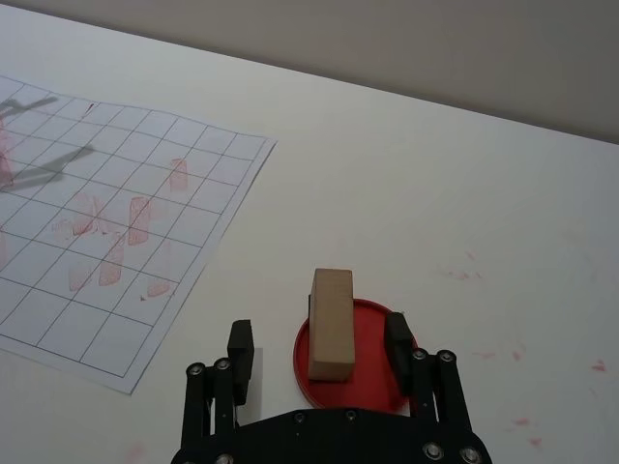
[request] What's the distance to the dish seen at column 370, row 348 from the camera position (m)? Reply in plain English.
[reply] Relative to the camera, the dish seen at column 370, row 348 sits at a depth of 0.198 metres.
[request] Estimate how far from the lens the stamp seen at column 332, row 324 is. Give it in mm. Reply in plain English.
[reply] Relative to the camera, the stamp seen at column 332, row 324 sits at a depth of 172 millimetres.
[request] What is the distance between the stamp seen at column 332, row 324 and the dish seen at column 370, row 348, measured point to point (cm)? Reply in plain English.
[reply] Measured in 3D, the distance from the stamp seen at column 332, row 324 to the dish seen at column 370, row 348 is 3.8 centimetres.
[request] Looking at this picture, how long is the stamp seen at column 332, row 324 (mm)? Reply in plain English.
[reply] The physical length of the stamp seen at column 332, row 324 comes to roughly 53 millimetres.
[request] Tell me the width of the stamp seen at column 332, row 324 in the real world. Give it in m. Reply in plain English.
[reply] The estimated width of the stamp seen at column 332, row 324 is 0.021 metres.
